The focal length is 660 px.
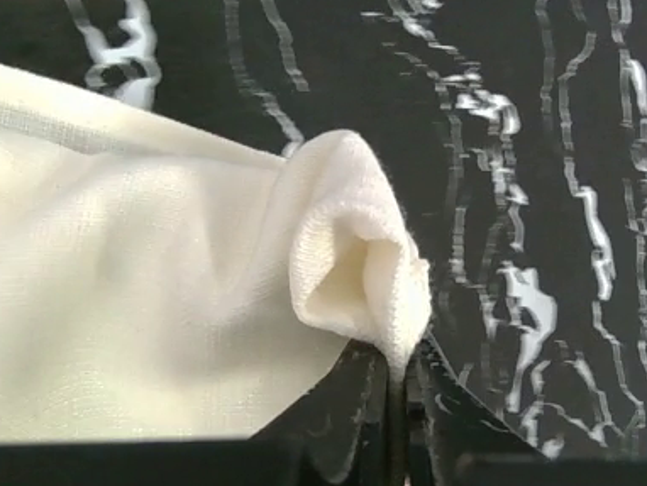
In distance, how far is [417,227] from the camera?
22.3 cm

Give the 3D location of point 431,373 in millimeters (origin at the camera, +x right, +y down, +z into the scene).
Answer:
(18, 22, 108)

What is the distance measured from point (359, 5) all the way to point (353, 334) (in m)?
0.122

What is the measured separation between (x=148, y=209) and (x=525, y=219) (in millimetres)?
151

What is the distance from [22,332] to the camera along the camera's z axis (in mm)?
154

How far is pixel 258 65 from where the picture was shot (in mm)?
192

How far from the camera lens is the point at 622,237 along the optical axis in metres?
0.291

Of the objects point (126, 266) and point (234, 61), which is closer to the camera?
point (126, 266)

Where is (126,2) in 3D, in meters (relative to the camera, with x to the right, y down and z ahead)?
(-0.048, -0.060, 0.173)

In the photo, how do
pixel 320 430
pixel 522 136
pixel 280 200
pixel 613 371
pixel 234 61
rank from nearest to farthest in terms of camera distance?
pixel 320 430 < pixel 280 200 < pixel 234 61 < pixel 522 136 < pixel 613 371

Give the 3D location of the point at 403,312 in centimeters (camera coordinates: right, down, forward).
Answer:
(1.5, 1.3, 12.1)

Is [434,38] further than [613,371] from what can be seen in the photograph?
No

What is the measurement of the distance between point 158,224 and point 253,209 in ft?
0.074

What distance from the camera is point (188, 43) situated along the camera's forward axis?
0.594 ft

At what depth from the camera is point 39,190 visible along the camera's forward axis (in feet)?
0.526

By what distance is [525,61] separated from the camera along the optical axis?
255 millimetres

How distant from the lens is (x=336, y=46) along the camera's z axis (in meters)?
0.207

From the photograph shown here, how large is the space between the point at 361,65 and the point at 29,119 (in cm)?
9.8

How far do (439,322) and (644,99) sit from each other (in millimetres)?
168

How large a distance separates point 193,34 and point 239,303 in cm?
7.6

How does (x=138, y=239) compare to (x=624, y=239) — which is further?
(x=624, y=239)

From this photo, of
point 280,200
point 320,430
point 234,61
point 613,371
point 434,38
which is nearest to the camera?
point 320,430

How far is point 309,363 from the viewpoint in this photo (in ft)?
0.527
